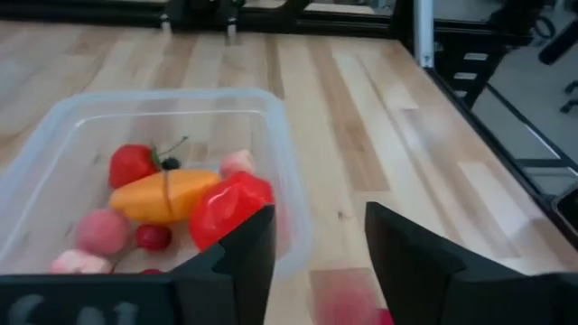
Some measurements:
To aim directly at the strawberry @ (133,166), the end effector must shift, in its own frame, down.
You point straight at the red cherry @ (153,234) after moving 10.6 cm to the left and 5.9 cm down.
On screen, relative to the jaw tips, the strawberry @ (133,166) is higher.
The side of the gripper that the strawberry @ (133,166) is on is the left.
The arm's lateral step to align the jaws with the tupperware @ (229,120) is 8.3 cm to the left.
